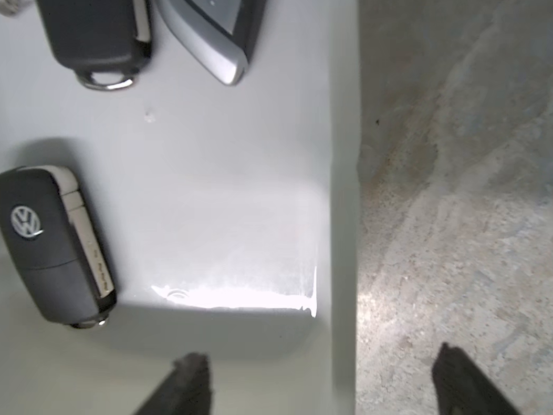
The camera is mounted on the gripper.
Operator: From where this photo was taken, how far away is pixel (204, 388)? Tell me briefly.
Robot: The camera sees pixel (204, 388) at a depth of 10.4cm.
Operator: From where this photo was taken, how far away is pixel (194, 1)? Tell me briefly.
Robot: The camera sees pixel (194, 1) at a depth of 11.9cm.
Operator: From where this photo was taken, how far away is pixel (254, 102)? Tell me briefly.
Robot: The camera sees pixel (254, 102) at a depth of 13.0cm.
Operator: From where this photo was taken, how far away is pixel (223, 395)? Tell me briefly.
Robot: The camera sees pixel (223, 395) at a depth of 14.1cm.
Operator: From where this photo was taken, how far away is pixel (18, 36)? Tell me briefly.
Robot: The camera sees pixel (18, 36) at a depth of 14.2cm.
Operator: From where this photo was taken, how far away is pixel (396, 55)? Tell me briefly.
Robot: The camera sees pixel (396, 55) at a depth of 12.1cm.
